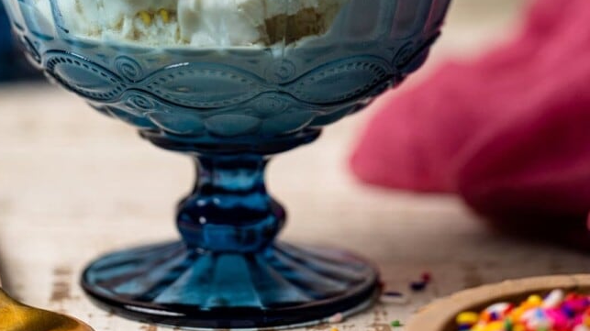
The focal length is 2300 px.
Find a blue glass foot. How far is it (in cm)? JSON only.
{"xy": [229, 264], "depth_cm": 55.4}
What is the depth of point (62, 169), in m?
0.669
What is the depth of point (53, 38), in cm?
52.3
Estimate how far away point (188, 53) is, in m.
0.506
